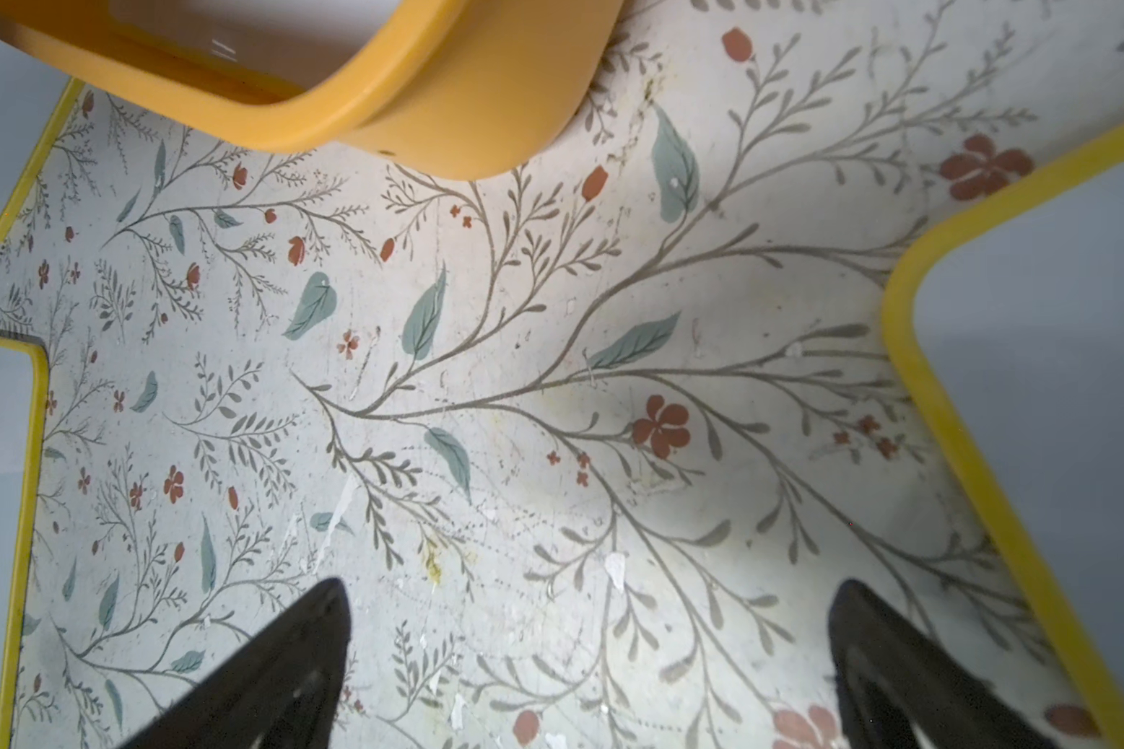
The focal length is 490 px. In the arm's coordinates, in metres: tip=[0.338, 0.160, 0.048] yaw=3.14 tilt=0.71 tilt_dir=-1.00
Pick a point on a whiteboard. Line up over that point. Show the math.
Whiteboard: pixel (1114, 320)
Where the gripper would land: (660, 552)
Gap right in the image ≈ 0.094 m
Gap up in the image ≈ 0.053 m
Image right, in the arm's axes = (cos(yaw), sin(yaw)) = (cos(3.14), sin(3.14)) = (-1.000, 0.002)
Image up, in the arm's axes = (-sin(yaw), cos(yaw)) = (-0.002, -1.000)
Move = gap right · image right + gap up · image up = 0.094 · (-1.000, 0.002) + 0.053 · (-0.002, -1.000) = (-0.094, -0.053) m
Goal = tip + move = (0.338, 0.160) + (-0.094, -0.053) = (0.244, 0.107) m
Distance to move = √((-0.094)² + (-0.053)²) = 0.108 m
Lined up already (within 0.02 m)? 0.108 ≥ 0.02, so no
